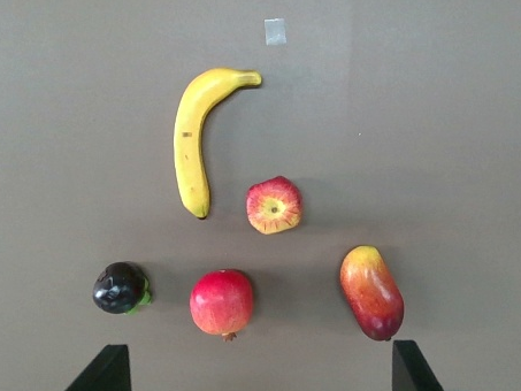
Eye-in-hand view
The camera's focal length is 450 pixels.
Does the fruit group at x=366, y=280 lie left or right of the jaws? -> right
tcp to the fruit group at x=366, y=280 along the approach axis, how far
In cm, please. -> 35.4
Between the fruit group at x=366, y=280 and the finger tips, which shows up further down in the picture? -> the finger tips
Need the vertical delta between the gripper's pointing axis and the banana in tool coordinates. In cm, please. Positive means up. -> +14.7
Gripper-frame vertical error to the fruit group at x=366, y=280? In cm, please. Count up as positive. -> -8.1
